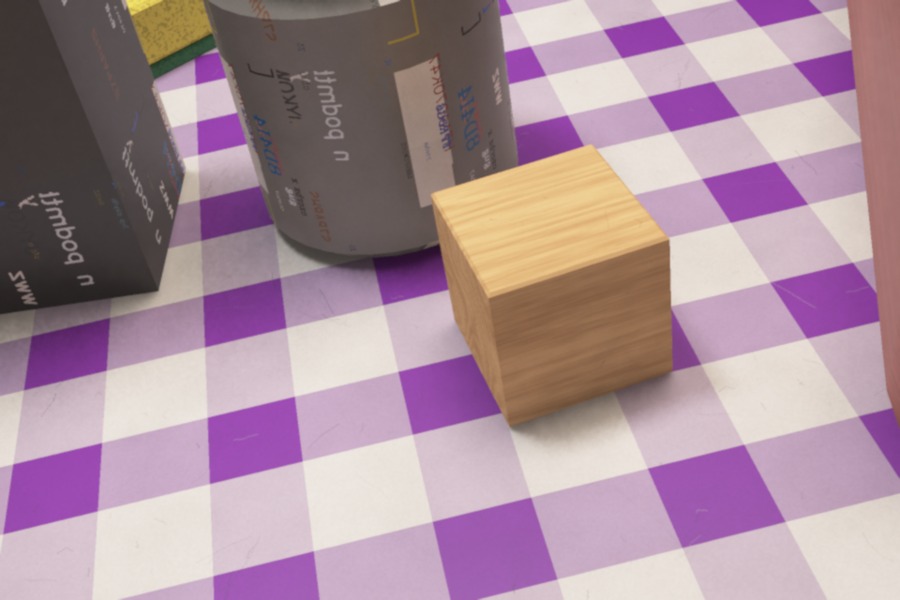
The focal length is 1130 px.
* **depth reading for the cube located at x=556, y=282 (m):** 0.257
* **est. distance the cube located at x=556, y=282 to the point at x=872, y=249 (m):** 0.108
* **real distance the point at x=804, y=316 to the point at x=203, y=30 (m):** 0.273
